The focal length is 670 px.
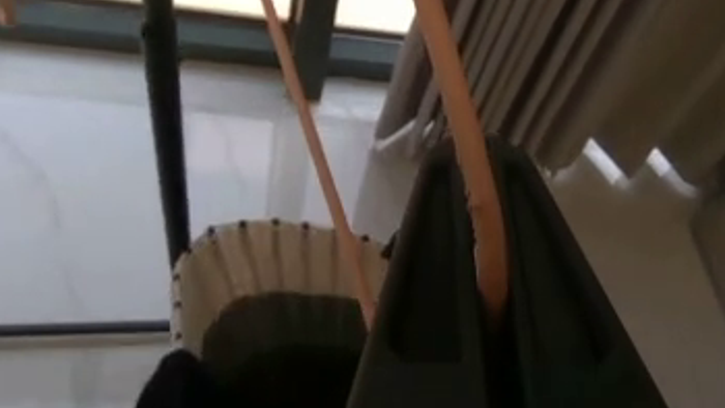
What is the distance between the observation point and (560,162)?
1446mm

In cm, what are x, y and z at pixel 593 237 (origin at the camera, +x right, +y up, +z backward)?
(50.6, -7.3, -143.6)

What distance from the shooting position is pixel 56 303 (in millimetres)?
1030

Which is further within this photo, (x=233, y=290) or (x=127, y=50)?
(x=127, y=50)

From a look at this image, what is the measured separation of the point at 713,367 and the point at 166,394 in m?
1.122

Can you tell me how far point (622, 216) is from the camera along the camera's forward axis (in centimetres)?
147.5

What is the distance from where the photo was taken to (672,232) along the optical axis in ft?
4.836

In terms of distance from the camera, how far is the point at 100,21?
121.6cm

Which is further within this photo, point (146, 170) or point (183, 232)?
point (146, 170)

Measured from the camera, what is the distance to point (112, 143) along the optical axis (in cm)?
113.1

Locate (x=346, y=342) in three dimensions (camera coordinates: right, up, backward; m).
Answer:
(-0.020, -0.197, -0.970)

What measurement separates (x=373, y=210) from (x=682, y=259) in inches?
27.91

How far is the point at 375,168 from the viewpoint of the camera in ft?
4.490

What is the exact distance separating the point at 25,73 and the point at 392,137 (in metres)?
0.678

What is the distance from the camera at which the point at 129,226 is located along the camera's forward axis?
1088mm

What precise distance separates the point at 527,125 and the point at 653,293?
1.483 ft

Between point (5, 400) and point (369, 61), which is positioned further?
point (369, 61)

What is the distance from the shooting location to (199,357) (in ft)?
2.568

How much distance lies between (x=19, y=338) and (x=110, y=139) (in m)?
0.335

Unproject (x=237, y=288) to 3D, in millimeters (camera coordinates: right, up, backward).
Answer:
(-161, -110, -895)

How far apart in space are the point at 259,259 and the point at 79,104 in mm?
479
